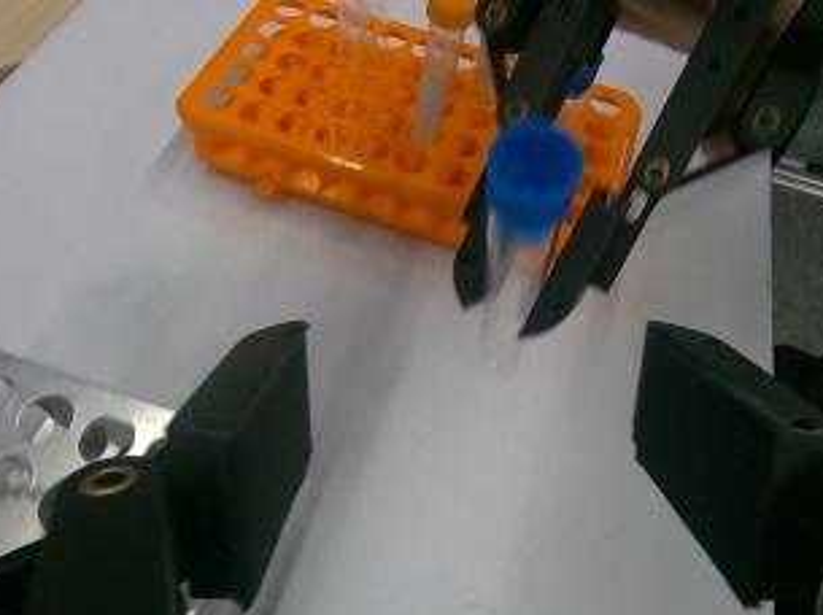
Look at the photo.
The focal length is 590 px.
In reality, the blue cap at (532, 155) is 1.6 centimeters wide.
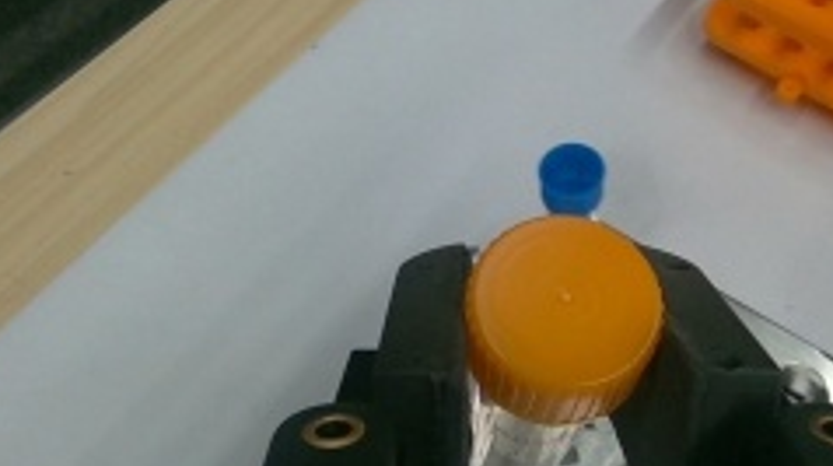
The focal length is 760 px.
In reality, the orange cap is 2.3 centimeters wide.
